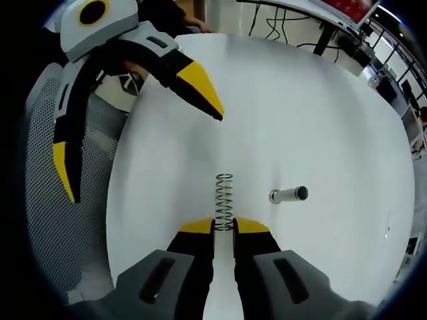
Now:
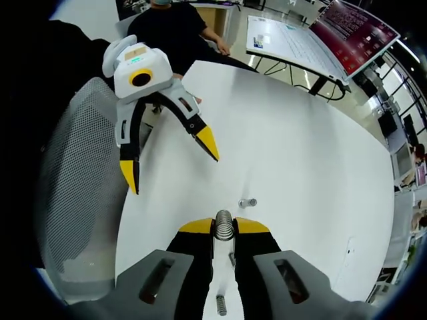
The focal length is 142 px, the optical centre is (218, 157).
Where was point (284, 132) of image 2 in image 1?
[303, 90]
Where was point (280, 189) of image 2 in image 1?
[319, 163]
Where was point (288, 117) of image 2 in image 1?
[301, 74]
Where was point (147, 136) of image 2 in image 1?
[123, 124]
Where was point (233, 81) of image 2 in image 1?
[227, 46]
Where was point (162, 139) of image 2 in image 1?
[141, 121]
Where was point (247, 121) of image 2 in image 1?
[253, 79]
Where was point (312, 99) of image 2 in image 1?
[319, 57]
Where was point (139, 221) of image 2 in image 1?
[124, 242]
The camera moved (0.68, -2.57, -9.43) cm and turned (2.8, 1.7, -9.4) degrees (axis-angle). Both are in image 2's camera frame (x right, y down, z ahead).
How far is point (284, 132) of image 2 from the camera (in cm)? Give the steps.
Match in image 1: (303, 90)
Lens distortion: too large to triangulate
Depth by eye ≈ 30.3 cm
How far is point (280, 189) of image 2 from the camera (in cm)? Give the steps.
Match in image 1: (319, 163)
Lens distortion: too large to triangulate
Depth by eye ≈ 25.5 cm
